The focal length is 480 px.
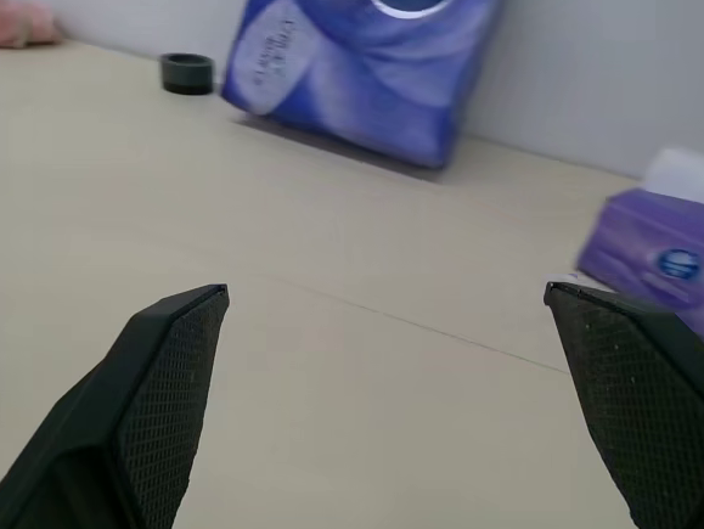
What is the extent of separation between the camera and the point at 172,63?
1.757ft

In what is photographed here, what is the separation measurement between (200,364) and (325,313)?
0.172 m

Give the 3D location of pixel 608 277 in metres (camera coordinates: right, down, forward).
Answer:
(0.183, 0.009, 0.344)

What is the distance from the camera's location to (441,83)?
41.5cm

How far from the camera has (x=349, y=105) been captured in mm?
436

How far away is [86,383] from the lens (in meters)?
0.063

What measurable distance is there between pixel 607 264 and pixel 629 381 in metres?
0.302

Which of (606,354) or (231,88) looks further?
(231,88)

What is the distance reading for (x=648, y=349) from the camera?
7.2 cm

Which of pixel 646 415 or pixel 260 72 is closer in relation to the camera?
pixel 646 415

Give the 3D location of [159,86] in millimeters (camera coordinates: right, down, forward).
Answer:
(-231, -214, 564)

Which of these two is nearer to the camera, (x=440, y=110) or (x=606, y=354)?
(x=606, y=354)

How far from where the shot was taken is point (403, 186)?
17.01 inches

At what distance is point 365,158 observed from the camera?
47.5cm

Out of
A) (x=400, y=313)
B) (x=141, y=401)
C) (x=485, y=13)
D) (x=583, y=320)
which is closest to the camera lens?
(x=141, y=401)

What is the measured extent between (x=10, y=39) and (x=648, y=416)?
0.789 meters

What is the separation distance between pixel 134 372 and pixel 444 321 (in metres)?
0.223

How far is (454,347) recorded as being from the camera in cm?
25.3

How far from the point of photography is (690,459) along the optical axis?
0.208 ft

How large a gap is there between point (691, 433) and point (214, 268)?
0.242 m

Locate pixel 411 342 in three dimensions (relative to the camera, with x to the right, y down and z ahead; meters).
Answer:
(0.031, 0.040, 0.250)

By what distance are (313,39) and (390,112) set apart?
4.05 inches

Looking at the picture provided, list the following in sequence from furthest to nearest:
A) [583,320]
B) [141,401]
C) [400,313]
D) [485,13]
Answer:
1. [485,13]
2. [400,313]
3. [583,320]
4. [141,401]
